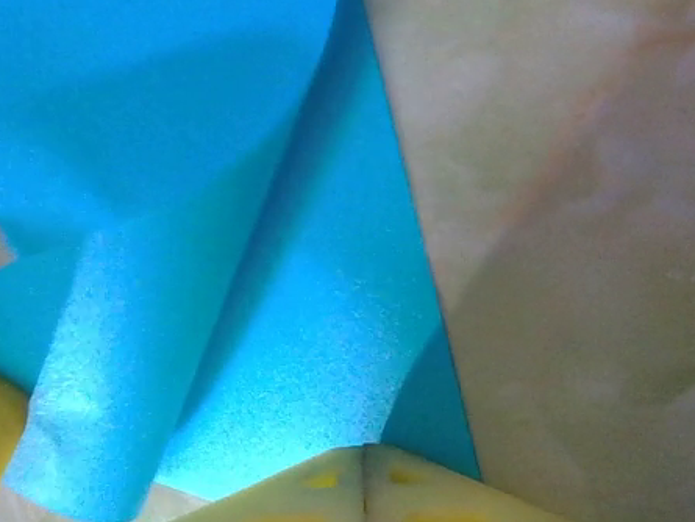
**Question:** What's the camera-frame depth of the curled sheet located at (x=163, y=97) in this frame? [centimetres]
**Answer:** Its depth is about 9.1 cm.

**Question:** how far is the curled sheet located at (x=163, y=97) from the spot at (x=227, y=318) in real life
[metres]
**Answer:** It's about 0.035 m.

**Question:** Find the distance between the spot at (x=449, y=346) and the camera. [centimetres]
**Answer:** It's 7.8 cm away.

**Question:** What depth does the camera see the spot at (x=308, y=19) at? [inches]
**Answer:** Maybe 2.8 in.

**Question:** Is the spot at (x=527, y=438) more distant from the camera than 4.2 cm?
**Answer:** Yes.

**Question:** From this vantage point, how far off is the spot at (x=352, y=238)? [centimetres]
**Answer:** That's 8.0 cm.

